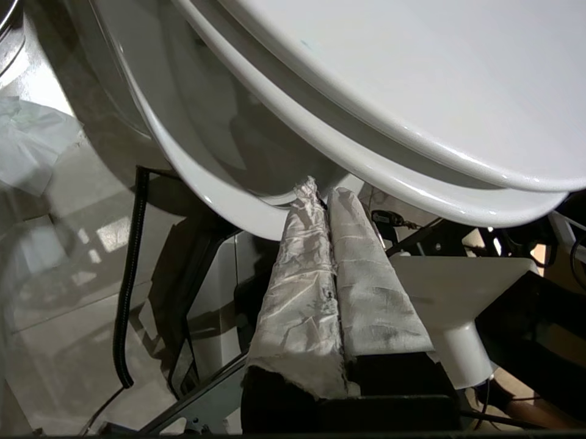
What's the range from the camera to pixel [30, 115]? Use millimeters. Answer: Approximately 699 millimeters.
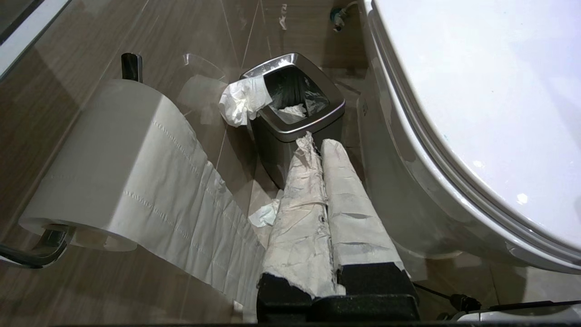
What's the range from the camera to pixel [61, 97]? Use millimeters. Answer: Approximately 226 millimeters.
